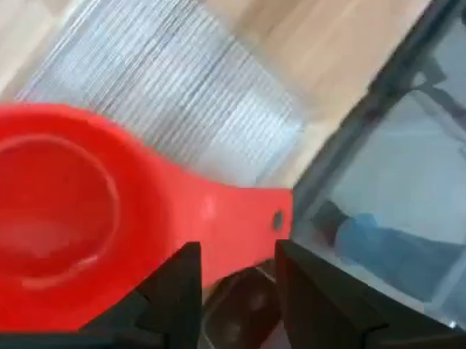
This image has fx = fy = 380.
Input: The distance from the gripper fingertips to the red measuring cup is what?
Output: 0.100 metres
